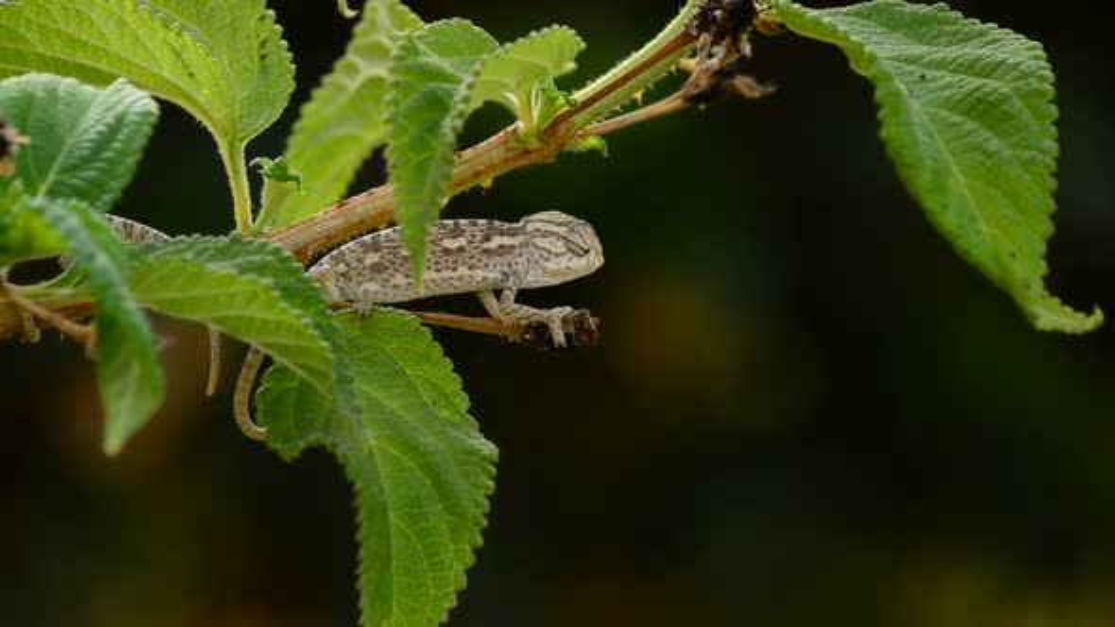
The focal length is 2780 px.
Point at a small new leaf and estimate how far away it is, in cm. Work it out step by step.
Pixel: (528, 74)
Endpoints: (475, 104), (573, 31)
Apparent size = √((573 − 475)² + (104 − 31)²) = 122 px
True size ≈ 1.5 cm
Distance = focal length × true size / apparent size = 2780 × 1.5 / 122 = 34.2 cm
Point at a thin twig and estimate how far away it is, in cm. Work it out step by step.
Pixel: (639, 116)
Endpoints: (581, 135), (686, 101)
Apparent size = √((686 − 581)² + (135 − 101)²) = 110 px
True size ≈ 1.4 cm
Distance = focal length × true size / apparent size = 2780 × 1.4 / 110 = 35.4 cm
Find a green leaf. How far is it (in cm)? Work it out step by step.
Pixel: (429, 121)
Endpoints: (414, 278), (448, 19)
Apparent size = √((448 − 414)² + (278 − 19)²) = 261 px
True size ≈ 3.2 cm
Distance = focal length × true size / apparent size = 2780 × 3.2 / 261 = 34.1 cm
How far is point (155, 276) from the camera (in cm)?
32.8
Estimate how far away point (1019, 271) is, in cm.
34.7
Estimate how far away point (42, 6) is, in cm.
37.7
